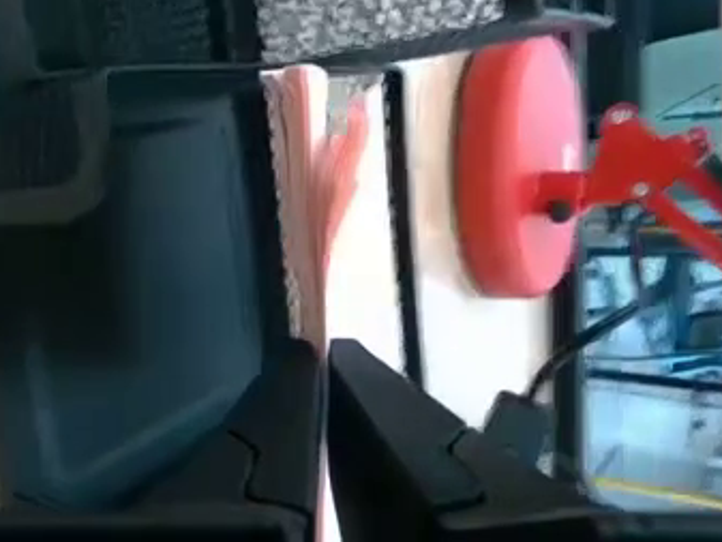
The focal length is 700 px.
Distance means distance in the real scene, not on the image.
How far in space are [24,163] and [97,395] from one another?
0.214ft

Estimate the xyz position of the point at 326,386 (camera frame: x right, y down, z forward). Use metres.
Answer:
(-0.005, 0.015, 0.091)

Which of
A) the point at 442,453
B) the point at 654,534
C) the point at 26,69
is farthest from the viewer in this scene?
the point at 26,69

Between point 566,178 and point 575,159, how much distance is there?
3.6cm

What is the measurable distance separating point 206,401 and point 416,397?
0.134 meters

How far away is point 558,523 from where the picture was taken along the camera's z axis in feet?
0.134

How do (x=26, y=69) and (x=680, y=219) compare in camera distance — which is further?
(x=680, y=219)

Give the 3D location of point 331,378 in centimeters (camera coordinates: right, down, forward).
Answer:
(-0.4, 1.4, 9.1)

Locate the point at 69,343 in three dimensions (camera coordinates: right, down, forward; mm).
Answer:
(-69, 17, 157)

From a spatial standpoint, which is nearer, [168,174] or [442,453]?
[442,453]

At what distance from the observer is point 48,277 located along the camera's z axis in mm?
149

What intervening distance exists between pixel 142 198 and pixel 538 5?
10.3 cm

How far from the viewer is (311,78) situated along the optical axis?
4.17 inches

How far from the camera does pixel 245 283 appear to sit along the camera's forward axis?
0.714 feet

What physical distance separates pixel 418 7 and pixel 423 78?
159mm

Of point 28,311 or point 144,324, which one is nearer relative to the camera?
point 28,311

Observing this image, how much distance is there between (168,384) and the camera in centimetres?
18.9

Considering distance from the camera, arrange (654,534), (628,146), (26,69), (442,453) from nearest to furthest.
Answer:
1. (654,534)
2. (442,453)
3. (26,69)
4. (628,146)

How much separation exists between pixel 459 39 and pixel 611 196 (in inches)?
8.21

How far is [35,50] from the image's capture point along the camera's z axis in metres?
0.129

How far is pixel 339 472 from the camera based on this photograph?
90 mm

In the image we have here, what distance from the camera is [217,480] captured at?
2.44 inches

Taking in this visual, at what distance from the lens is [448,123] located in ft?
1.118
